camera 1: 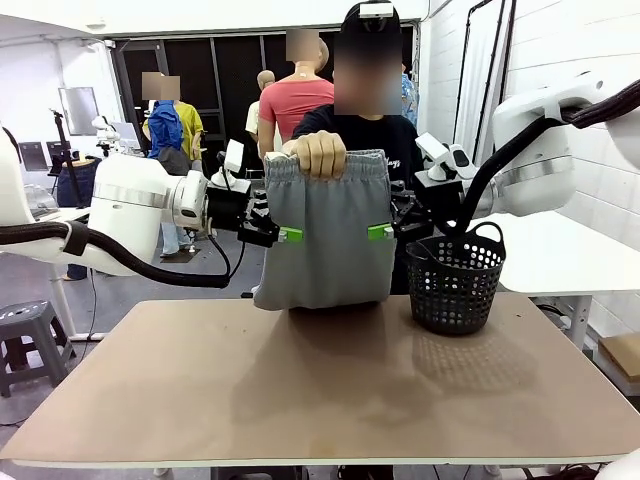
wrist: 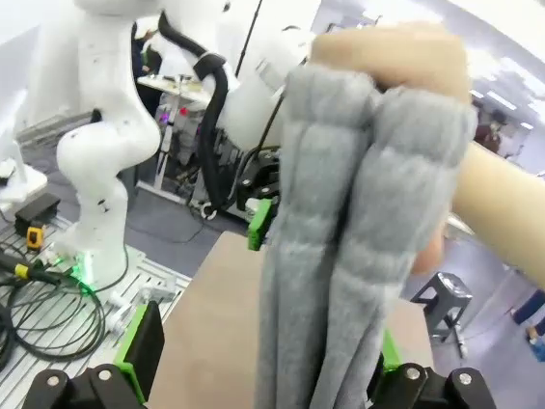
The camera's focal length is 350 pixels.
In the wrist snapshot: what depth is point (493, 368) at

approximately 1.94 m

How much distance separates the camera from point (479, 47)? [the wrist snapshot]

approximately 3.94 m

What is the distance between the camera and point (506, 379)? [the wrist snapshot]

approximately 1.87 m

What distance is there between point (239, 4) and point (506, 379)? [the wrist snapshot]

approximately 3.28 m

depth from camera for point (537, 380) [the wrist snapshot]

approximately 1.91 m

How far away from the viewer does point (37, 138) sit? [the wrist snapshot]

approximately 2.69 m

